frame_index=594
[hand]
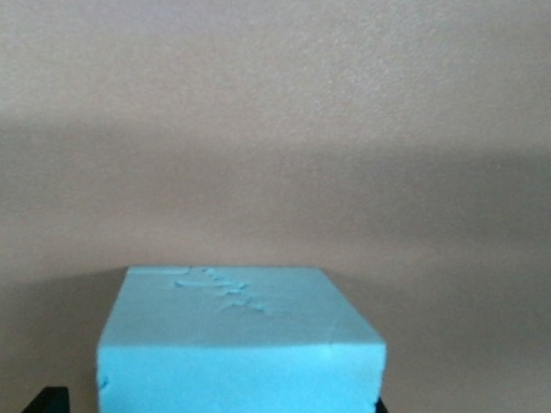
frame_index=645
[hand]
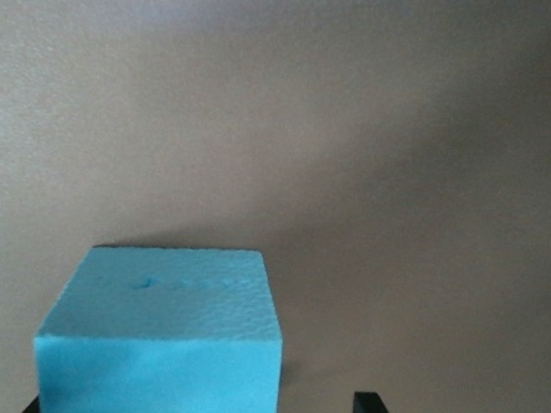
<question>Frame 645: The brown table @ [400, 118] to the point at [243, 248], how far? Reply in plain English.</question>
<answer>Straight-line distance, the brown table @ [400, 118] to the point at [243, 248]: 6.8 centimeters.</answer>
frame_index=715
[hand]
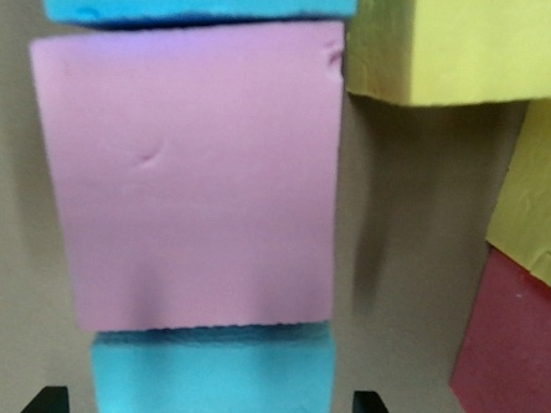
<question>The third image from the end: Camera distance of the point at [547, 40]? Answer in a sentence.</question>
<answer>The camera sees the point at [547, 40] at a depth of 15.7 centimeters.</answer>
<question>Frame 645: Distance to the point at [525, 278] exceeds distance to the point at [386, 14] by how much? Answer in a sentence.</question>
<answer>Subtracting the depth of the point at [386, 14] from that of the point at [525, 278] gives 3.3 centimeters.</answer>
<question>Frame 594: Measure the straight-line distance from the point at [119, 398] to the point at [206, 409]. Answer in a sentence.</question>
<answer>The real-world distance between the point at [119, 398] and the point at [206, 409] is approximately 1.9 centimeters.</answer>
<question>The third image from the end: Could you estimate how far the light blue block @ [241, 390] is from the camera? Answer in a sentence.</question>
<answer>From where the picture was taken, the light blue block @ [241, 390] is about 10.2 centimeters away.</answer>
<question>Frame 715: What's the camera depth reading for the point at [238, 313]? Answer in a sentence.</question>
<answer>The distance between the camera and the point at [238, 313] comes out to 10.5 centimeters.</answer>
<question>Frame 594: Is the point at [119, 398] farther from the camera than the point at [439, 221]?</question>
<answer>No.</answer>
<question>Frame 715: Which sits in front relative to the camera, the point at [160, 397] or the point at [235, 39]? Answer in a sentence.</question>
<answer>Looking at the point at [160, 397] and the point at [235, 39], what sits nearer the lens is the point at [235, 39].</answer>
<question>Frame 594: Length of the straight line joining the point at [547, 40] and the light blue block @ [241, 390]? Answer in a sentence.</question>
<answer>In the real scene, the point at [547, 40] and the light blue block @ [241, 390] are separated by 14.0 centimeters, point to point.</answer>
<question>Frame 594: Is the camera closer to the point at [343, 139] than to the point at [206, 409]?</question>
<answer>No.</answer>
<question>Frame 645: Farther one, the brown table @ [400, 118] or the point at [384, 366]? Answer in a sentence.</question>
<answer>Comparing the point at [384, 366] and the brown table @ [400, 118], the more distant object is the point at [384, 366].</answer>
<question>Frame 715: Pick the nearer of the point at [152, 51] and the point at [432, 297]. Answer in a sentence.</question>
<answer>When the point at [152, 51] and the point at [432, 297] are compared by distance to the camera, the closer is the point at [152, 51].</answer>
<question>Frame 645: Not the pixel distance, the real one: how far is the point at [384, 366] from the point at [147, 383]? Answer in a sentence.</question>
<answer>As the crow flies, the point at [384, 366] to the point at [147, 383] is 11.0 centimeters.</answer>
